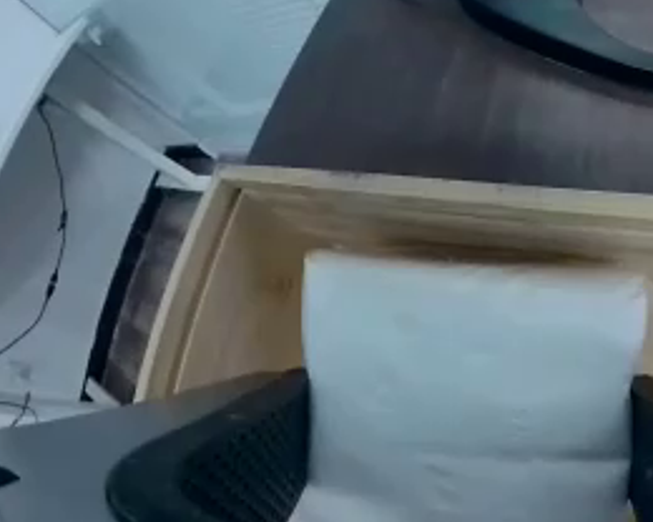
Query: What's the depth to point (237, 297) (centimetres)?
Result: 15.4 centimetres, roughly.
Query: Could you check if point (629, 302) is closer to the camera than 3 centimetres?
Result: no
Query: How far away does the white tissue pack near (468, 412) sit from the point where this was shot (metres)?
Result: It's roughly 0.077 metres from the lens.
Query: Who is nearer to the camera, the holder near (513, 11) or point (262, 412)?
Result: Point (262, 412) is nearer the lens.
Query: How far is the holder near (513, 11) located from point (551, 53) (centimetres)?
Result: The distance is about 3.5 centimetres.
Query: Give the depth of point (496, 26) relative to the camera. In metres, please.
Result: Depth: 0.178 metres.
